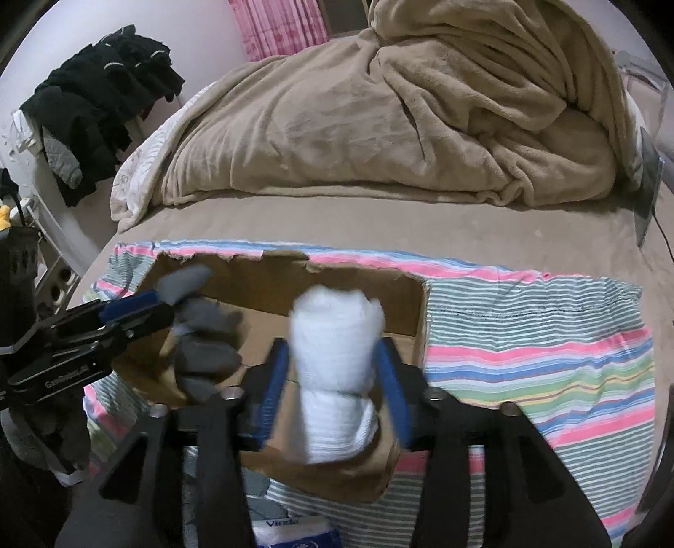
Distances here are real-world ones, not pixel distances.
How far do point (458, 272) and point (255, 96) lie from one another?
509 millimetres

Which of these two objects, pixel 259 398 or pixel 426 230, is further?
pixel 426 230

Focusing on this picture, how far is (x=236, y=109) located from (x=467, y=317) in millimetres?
538

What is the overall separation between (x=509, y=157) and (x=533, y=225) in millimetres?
95

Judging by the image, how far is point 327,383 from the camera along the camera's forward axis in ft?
0.329

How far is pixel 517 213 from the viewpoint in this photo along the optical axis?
0.285 meters

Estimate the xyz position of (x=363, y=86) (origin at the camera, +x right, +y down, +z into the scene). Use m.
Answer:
(0.043, -0.262, 0.288)

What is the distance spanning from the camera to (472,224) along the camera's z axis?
0.290 metres

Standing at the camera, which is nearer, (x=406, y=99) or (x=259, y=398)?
(x=259, y=398)

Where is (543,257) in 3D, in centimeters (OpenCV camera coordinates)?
(25.0, -2.2, 23.2)

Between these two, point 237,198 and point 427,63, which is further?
point 237,198

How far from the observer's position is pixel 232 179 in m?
0.418

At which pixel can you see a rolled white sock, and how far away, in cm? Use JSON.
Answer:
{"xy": [337, 350], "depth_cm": 10.2}

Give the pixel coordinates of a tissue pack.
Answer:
(295, 531)

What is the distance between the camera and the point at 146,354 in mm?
212

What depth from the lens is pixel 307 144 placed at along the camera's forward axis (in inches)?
13.35

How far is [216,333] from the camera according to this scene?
0.208 meters

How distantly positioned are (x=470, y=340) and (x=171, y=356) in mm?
281

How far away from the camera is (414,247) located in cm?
28.4
